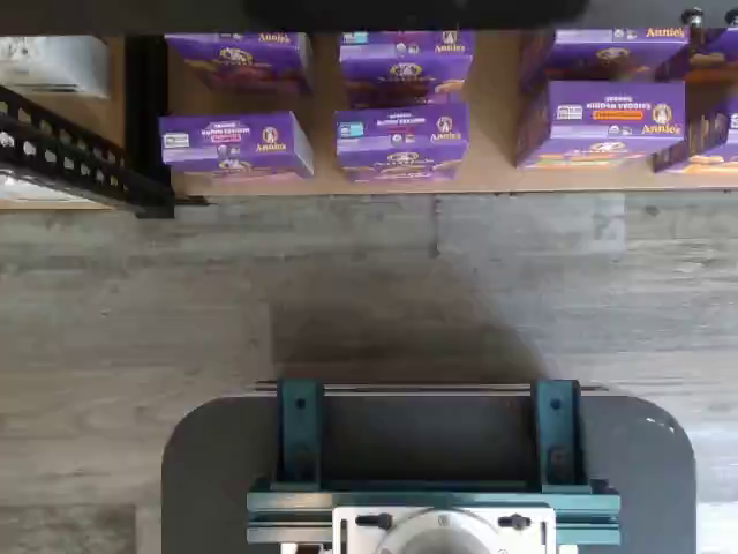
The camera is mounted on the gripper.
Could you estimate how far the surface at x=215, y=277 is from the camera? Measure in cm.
The surface at x=215, y=277 sits about 103.3 centimetres away.
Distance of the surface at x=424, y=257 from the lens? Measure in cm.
102.0 centimetres.
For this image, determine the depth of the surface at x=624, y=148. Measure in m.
Roughly 0.782 metres.
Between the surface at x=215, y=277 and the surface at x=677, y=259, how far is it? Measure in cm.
Around 67.5 centimetres.
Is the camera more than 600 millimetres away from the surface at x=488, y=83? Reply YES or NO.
YES
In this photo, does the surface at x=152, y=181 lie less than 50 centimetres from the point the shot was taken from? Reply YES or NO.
NO
